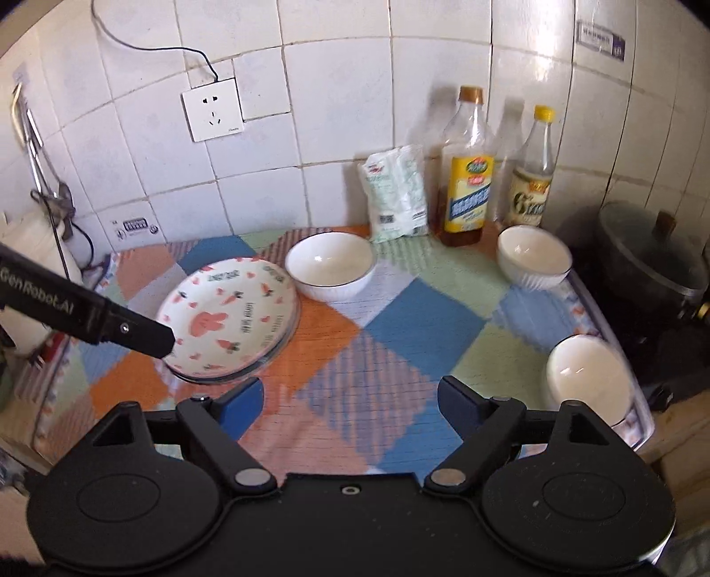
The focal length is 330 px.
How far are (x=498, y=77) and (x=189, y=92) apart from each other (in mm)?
470

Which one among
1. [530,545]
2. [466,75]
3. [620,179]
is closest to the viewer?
[530,545]

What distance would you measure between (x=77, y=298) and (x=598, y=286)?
630 mm

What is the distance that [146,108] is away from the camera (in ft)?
1.277

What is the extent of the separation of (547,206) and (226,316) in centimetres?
60.0

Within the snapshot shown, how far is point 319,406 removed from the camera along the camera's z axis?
14.06 inches

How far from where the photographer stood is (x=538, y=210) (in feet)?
1.522

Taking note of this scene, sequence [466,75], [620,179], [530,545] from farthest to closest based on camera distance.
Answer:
[620,179]
[466,75]
[530,545]

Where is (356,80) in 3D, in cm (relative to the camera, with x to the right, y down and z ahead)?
(0.9, -32.7, 39.5)

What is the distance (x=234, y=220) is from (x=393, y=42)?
408mm

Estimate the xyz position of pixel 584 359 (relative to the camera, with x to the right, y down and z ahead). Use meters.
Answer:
(0.274, 0.060, 0.315)

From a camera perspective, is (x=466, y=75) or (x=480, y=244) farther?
(x=480, y=244)

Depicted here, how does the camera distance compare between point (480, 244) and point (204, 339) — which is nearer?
point (204, 339)

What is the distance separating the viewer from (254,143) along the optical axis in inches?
18.25

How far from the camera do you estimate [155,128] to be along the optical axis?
0.420 meters

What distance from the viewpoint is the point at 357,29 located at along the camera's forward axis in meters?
0.335

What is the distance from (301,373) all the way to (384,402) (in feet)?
0.345

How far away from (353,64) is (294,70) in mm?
84

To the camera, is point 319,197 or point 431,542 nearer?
point 431,542

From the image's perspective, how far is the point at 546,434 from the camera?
8.1 centimetres

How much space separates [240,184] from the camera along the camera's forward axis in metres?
0.518

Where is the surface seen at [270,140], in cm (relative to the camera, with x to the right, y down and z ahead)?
(-12.5, -26.2, 46.3)

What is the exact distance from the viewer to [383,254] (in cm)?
52.4
